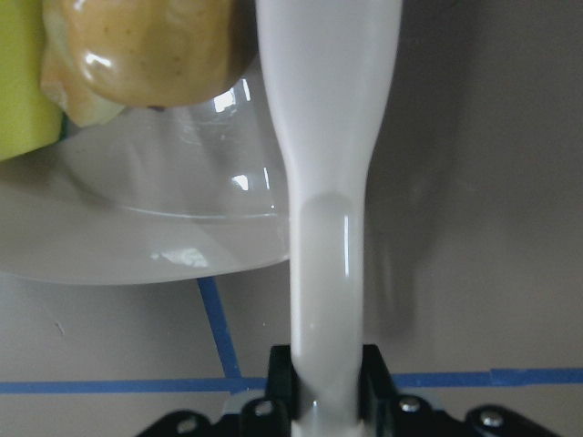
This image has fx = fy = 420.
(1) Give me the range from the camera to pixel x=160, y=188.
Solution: Its depth is about 0.200 meters.
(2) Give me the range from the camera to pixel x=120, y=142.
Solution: Its depth is about 0.195 meters.
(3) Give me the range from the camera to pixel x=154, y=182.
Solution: Its depth is about 0.200 meters.
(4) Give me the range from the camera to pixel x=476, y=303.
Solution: Its depth is about 0.197 meters.
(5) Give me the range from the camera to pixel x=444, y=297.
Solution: Its depth is about 0.198 meters.
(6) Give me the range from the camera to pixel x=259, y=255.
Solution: Its depth is about 0.199 meters.
